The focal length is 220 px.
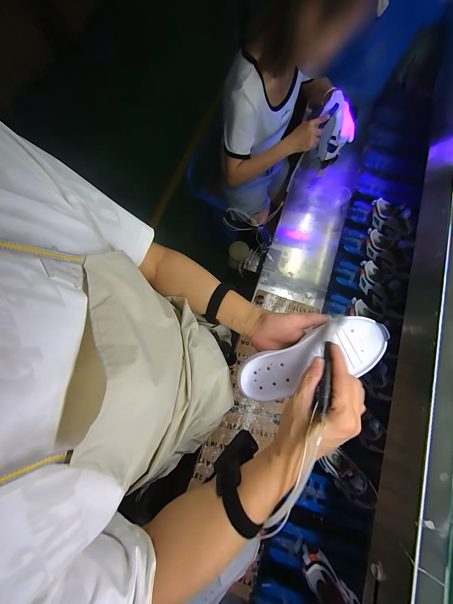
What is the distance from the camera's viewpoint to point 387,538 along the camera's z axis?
526mm

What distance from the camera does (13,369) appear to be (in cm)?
14.8

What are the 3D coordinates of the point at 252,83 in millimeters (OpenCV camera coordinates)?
(71, -599, 607)

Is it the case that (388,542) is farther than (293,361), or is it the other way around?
(388,542)

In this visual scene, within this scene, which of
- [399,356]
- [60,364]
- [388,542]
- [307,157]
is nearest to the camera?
[60,364]

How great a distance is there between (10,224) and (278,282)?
2.262 ft

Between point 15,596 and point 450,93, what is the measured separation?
1.08 metres

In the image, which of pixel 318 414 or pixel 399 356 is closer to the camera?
pixel 318 414

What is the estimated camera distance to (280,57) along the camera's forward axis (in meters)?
0.57

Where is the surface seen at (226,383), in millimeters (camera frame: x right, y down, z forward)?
(-1, 134, 363)

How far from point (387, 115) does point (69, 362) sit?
1389mm

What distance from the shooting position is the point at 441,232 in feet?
2.33

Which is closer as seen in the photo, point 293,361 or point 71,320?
point 71,320

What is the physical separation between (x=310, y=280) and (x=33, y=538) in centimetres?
76.9

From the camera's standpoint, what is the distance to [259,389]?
36.0 cm

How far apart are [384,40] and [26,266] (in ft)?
4.07

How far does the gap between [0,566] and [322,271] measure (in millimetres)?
830

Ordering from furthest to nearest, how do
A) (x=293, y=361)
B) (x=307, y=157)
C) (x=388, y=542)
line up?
(x=307, y=157) > (x=388, y=542) > (x=293, y=361)

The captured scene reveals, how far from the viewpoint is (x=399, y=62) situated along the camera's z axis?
803 mm

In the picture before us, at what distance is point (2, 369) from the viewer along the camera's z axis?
5.63 inches

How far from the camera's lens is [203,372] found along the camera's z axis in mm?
334

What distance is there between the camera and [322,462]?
59.3 centimetres

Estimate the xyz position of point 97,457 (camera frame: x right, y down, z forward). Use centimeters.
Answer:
(-10.4, 12.6, 17.9)
